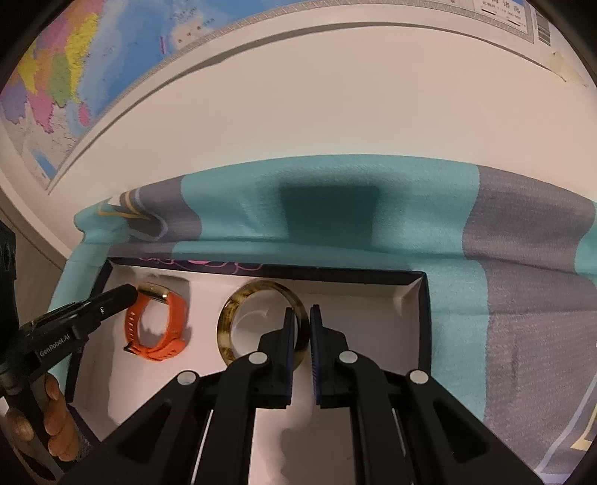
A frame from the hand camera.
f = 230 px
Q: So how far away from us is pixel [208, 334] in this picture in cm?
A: About 14.6 cm.
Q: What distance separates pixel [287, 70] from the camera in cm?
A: About 10.7 cm.
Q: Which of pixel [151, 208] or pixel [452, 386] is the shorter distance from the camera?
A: Pixel [452, 386].
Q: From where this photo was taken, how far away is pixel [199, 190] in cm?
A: About 19.0 cm.
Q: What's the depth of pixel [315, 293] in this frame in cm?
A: About 14.0 cm.
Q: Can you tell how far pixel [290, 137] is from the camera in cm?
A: About 15.0 cm.
